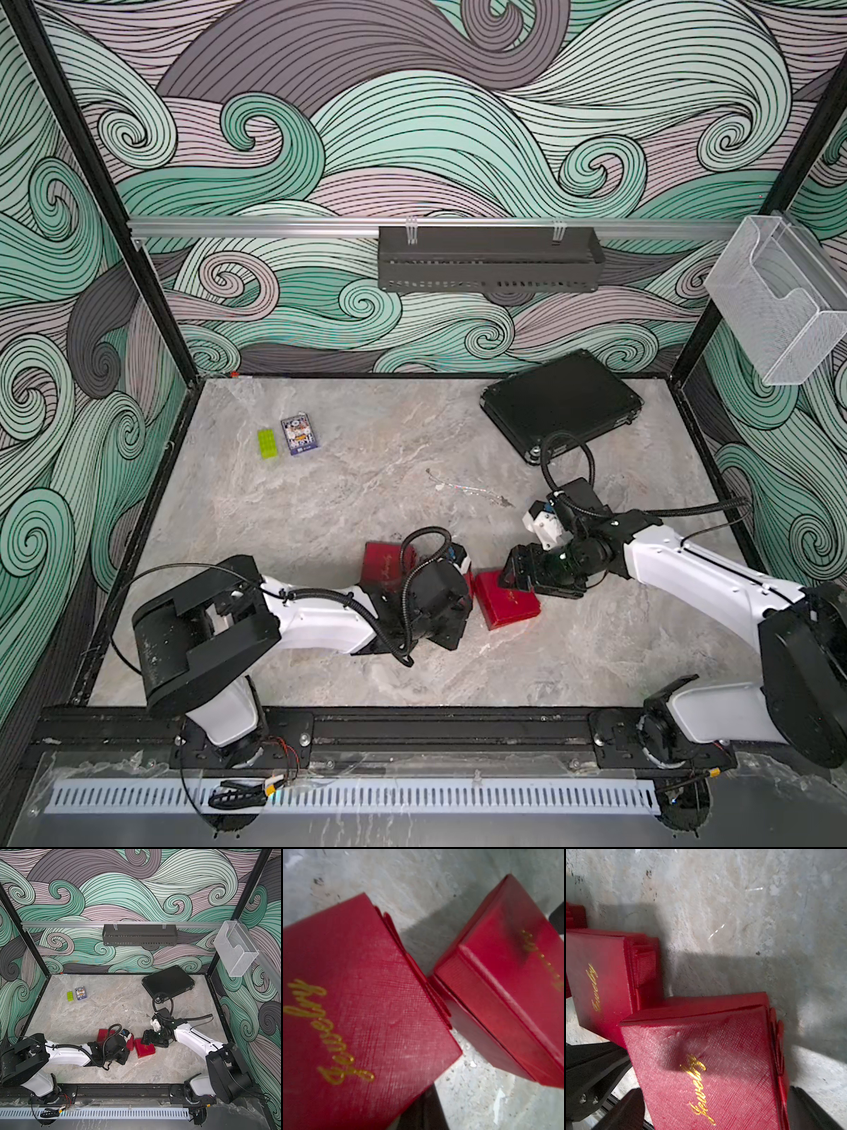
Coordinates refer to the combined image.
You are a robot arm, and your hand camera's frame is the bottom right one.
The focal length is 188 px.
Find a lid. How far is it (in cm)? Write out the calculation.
Position in the image: (728, 1088)
Endpoints: (638, 1081), (785, 1072)
Size in pixels = √((785 - 638)² + (1081 - 1072)²) = 147 px
Actual size ≈ 9.1 cm
Depth = focal length · actual size / size in pixels = 188 · 9.1 / 147 = 11.6 cm
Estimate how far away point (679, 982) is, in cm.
15.0
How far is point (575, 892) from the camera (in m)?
0.184
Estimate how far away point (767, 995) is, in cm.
11.7
